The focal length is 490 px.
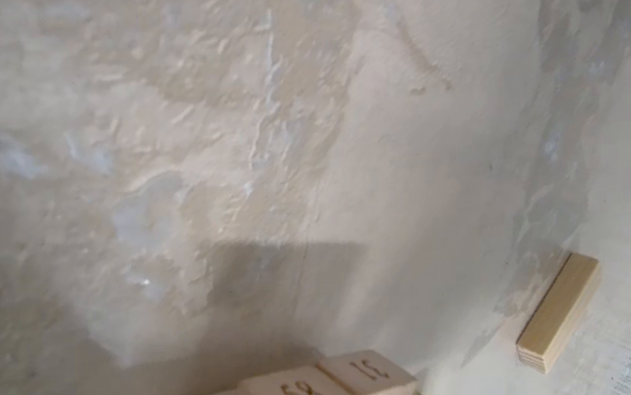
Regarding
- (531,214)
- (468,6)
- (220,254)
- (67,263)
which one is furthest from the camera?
(531,214)

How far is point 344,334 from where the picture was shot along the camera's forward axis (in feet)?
0.500

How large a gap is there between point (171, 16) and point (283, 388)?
0.230 ft

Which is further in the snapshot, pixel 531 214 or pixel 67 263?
pixel 531 214

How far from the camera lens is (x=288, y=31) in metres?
0.100

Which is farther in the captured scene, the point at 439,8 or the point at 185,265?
the point at 439,8

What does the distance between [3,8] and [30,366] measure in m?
0.054

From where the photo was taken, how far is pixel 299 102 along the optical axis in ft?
0.354

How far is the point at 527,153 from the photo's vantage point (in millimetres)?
211

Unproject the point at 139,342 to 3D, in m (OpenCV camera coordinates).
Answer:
(-0.036, 0.028, 0.093)

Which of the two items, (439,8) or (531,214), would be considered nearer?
(439,8)

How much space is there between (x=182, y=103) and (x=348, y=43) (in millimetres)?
44

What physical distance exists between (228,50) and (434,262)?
11.7 centimetres

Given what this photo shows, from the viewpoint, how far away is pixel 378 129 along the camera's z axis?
13.2 centimetres

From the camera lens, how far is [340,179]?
12.7 cm

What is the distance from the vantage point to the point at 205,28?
0.085m

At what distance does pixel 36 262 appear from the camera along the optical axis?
2.85 inches

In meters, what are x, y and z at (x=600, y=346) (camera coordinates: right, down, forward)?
(0.248, 0.128, 0.490)

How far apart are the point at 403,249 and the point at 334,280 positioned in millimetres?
33

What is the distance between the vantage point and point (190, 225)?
0.311 ft

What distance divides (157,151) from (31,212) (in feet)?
0.078

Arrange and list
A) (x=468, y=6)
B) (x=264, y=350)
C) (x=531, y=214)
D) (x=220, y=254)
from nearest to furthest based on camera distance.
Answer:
(x=220, y=254) < (x=264, y=350) < (x=468, y=6) < (x=531, y=214)

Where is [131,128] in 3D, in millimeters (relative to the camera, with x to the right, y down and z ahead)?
(-31, -11, 79)
